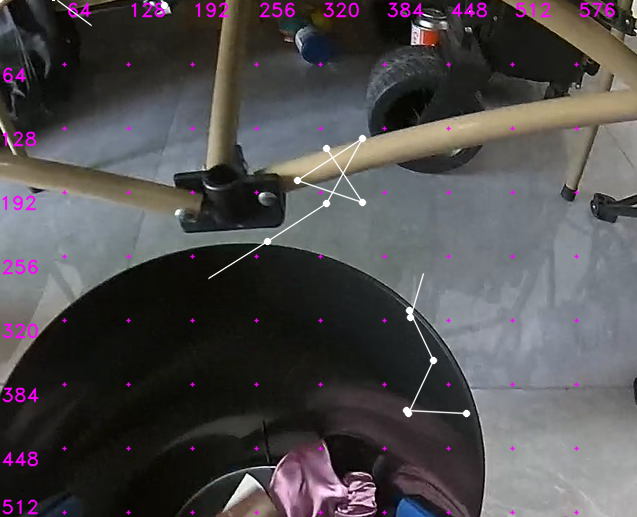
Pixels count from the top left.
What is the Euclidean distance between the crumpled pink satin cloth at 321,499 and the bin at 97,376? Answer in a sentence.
The distance of the crumpled pink satin cloth at 321,499 from the bin at 97,376 is about 7.5 inches.
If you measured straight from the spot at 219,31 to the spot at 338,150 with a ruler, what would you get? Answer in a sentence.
The vector from the spot at 219,31 to the spot at 338,150 has a length of 41.9 inches.
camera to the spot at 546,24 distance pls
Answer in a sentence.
In camera coordinates, the spot at 546,24 has a depth of 6.4 inches.
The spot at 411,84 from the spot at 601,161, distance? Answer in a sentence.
The segment joining the spot at 411,84 and the spot at 601,161 has a length of 15.9 inches.
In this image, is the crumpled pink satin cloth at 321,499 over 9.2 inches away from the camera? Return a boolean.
True
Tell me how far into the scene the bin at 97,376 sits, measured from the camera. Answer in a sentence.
Measured from the camera, the bin at 97,376 is 10.6 inches away.
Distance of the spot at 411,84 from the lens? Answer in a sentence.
The range from the camera to the spot at 411,84 is 26.4 inches.
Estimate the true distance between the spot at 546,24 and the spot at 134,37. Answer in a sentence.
The distance from the spot at 546,24 to the spot at 134,37 is 48.4 inches.
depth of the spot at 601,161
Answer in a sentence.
The distance from the camera to the spot at 601,161 is 32.4 inches.
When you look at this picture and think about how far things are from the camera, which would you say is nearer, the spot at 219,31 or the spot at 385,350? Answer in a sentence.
When the spot at 219,31 and the spot at 385,350 are compared by distance to the camera, the closer is the spot at 385,350.
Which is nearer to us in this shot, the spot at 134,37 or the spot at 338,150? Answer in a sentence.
Of the spot at 134,37 and the spot at 338,150, the one in front from the camera's view is the spot at 338,150.
